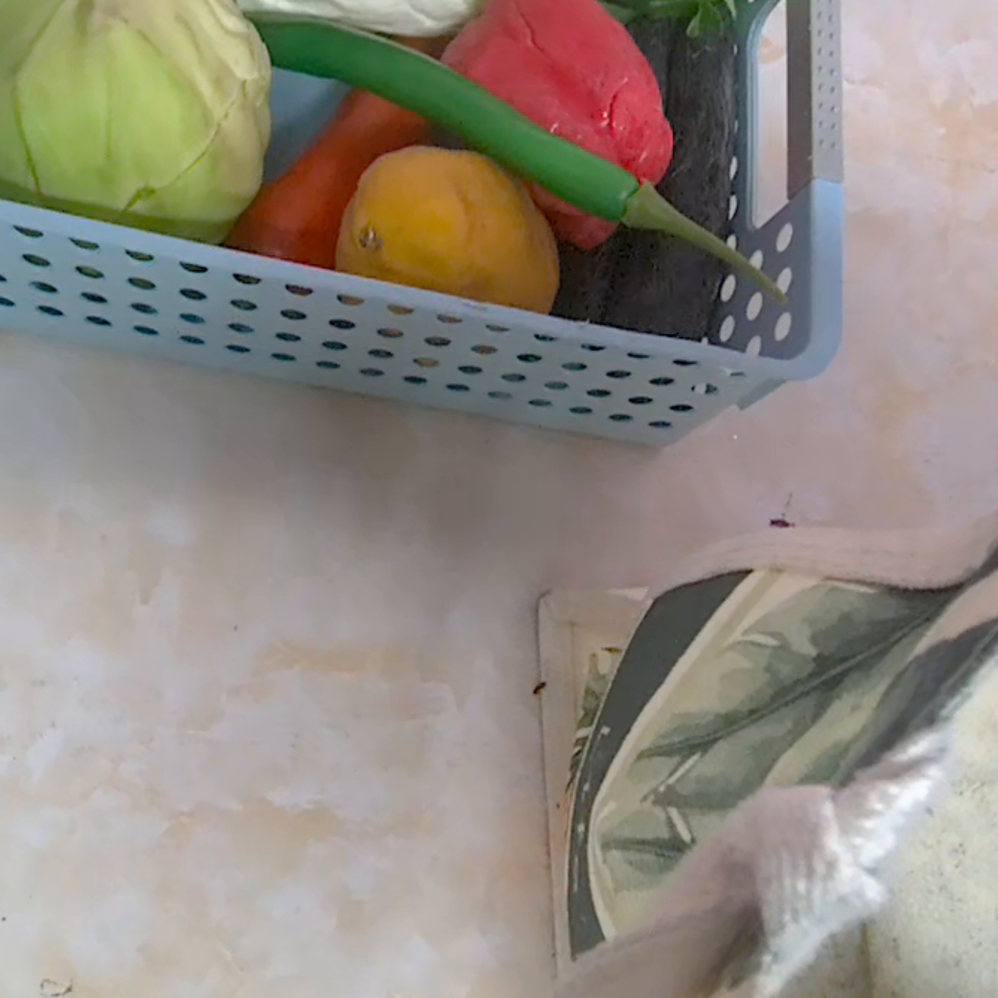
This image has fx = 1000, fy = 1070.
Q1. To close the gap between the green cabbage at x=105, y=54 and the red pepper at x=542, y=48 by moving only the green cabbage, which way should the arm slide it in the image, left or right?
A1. Right

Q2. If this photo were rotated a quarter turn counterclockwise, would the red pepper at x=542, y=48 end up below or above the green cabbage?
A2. Above

